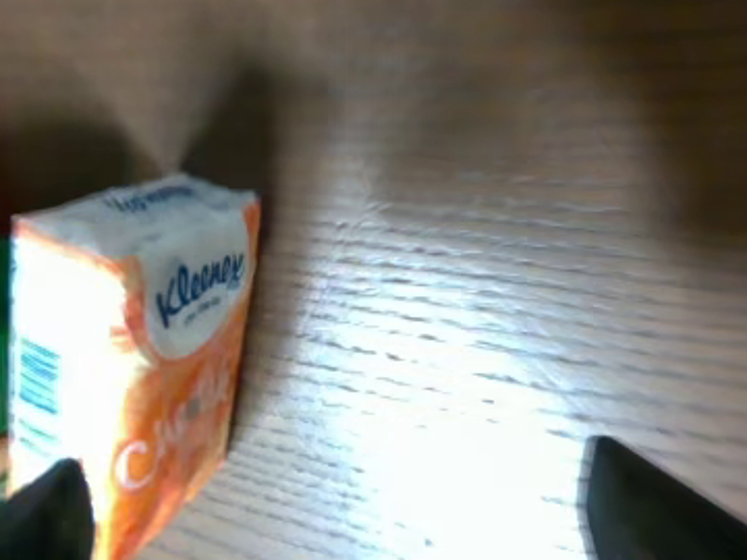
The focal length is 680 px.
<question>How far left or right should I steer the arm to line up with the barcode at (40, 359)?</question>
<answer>Around 0.050 m to the left.</answer>
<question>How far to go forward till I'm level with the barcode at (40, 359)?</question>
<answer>The barcode at (40, 359): 0.028 m.</answer>
